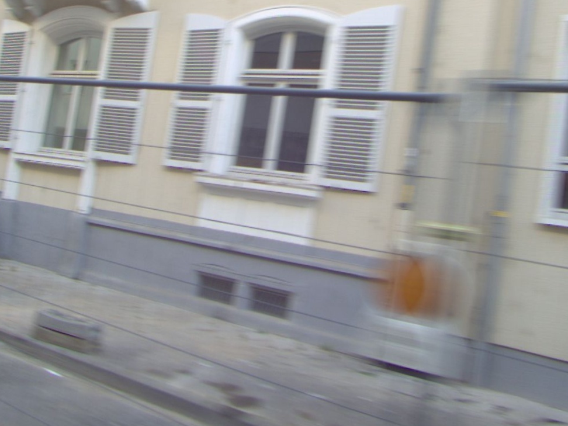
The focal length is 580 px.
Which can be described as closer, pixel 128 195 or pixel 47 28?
pixel 128 195

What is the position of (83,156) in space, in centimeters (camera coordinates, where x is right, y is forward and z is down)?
(-336, 953, -91)

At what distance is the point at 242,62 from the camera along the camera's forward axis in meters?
8.07

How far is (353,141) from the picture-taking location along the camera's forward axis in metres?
7.00

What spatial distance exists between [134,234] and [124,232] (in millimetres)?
221

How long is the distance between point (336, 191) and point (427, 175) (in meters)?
1.12

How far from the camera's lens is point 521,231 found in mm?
6189

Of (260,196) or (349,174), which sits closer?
(349,174)

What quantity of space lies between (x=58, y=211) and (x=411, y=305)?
595 cm

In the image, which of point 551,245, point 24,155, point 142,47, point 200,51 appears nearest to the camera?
point 551,245

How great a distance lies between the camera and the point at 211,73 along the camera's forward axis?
8002mm

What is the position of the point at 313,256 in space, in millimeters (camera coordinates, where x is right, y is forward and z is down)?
(356, 7094, 511)

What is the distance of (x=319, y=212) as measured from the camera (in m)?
7.14

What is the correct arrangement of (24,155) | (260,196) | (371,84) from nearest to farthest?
(371,84)
(260,196)
(24,155)

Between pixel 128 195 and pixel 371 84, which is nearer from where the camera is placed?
pixel 371 84

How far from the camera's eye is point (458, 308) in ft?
21.0

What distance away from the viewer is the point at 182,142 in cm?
817

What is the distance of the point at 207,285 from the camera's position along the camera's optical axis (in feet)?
25.9

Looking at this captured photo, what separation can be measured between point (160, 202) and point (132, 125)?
1.27m

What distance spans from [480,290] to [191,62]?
4866 millimetres

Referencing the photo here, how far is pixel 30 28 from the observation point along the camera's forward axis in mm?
9905

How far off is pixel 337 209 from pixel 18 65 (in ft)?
21.6

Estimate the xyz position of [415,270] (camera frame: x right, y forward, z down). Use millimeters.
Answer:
(1446, 6478, 614)
